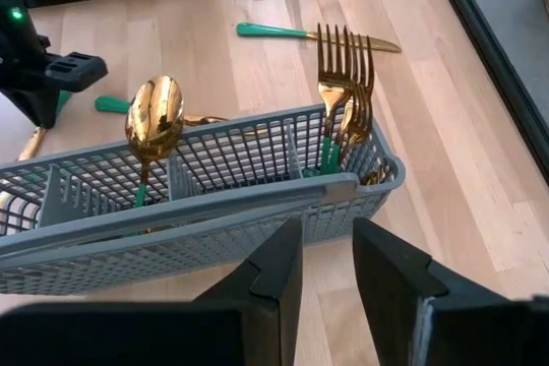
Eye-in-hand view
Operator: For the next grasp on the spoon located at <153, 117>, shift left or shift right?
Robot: left
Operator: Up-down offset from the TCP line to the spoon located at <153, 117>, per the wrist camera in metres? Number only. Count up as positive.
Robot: +0.012
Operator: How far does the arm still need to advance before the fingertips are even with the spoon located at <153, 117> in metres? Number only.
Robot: 0.165
